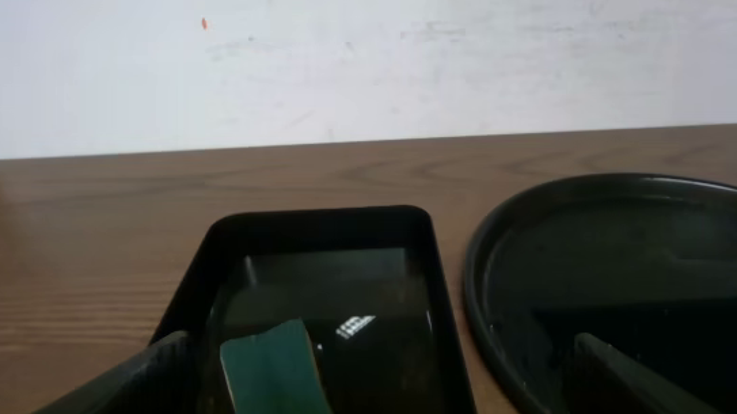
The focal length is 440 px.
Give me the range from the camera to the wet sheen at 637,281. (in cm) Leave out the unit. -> 34.2
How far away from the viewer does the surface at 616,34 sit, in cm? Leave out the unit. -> 55.0
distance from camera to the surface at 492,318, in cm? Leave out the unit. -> 32.1
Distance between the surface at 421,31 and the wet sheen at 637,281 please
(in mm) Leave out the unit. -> 378
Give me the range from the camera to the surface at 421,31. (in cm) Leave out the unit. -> 54.9
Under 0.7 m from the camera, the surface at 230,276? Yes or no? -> yes
